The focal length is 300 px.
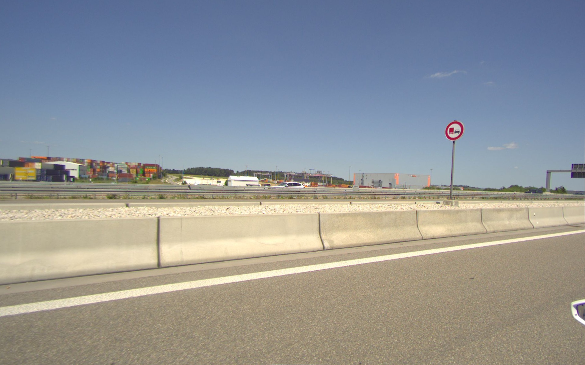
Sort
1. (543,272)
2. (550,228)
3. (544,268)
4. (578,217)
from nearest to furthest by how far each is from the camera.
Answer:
1. (543,272)
2. (544,268)
3. (550,228)
4. (578,217)

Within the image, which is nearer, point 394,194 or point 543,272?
point 543,272

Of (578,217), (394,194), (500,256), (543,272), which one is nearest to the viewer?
(543,272)

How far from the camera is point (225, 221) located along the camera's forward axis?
5975 millimetres

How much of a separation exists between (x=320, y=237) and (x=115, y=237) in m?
4.13

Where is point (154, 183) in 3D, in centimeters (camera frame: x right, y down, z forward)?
(-1111, -7, 2379)

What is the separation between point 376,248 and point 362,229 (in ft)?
3.04

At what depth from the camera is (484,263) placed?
5.90 meters

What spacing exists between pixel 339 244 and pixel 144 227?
4248 mm

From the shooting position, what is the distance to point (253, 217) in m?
6.27

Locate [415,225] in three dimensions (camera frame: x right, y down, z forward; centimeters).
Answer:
(355, 115, 883)

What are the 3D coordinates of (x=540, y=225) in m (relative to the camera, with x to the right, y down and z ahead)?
(10.00, 1.61, 12.21)

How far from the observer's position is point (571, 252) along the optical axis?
284 inches

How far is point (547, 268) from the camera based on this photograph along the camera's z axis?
5671mm

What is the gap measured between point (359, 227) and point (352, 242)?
52 centimetres

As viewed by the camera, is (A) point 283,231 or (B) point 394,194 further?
(B) point 394,194

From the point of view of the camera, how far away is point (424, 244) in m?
7.69

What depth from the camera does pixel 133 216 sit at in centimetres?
515

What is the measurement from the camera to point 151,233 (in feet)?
17.5

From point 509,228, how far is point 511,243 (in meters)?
3.69

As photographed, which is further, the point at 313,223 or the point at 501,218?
the point at 501,218

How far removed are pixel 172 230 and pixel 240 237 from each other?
51.5 inches

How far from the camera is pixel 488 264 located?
587cm
